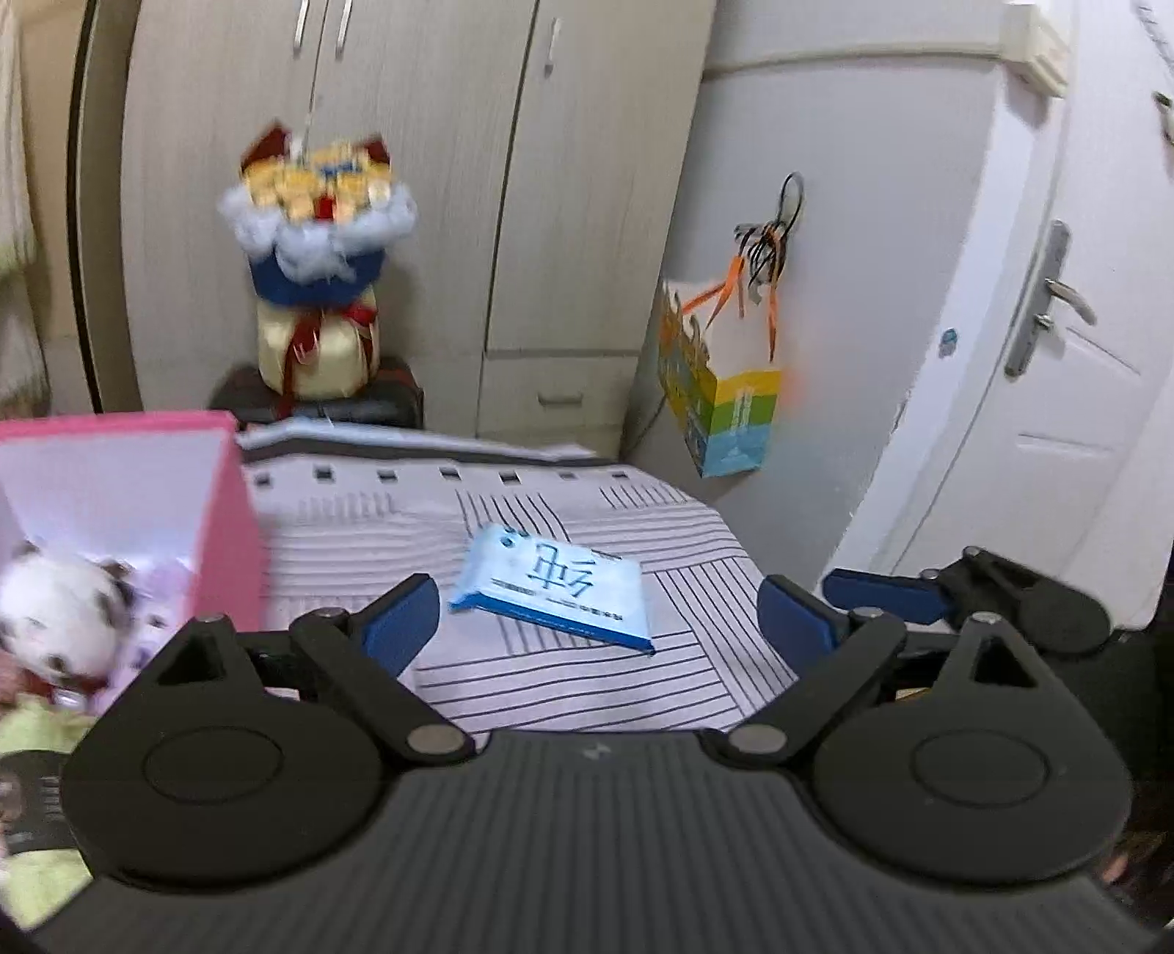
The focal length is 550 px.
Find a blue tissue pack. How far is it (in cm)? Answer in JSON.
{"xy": [560, 587], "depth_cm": 33.3}
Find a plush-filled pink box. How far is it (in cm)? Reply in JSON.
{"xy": [219, 514], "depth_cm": 21.2}
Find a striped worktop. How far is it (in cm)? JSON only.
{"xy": [704, 529], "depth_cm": 46.0}
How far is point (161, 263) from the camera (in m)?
0.68
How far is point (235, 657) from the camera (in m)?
0.07
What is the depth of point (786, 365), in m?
0.77
